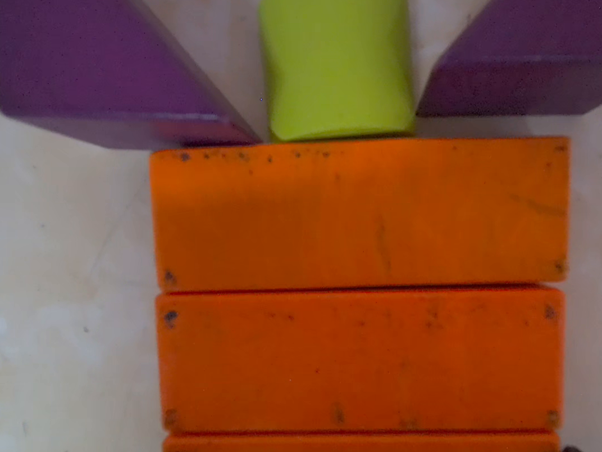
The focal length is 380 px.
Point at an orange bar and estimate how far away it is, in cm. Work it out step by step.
Pixel: (381, 212)
Endpoints: (154, 219), (566, 208)
Span in the image = sqrt((566 - 154)^2 + (219 - 208)^2) = 412 px
True span ≈ 8.9 cm
Depth = focal length * true span / span in the image = 380 * 8.9 / 412 = 8.2 cm
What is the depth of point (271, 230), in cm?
8.3
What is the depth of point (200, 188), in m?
0.08
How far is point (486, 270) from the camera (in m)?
0.08
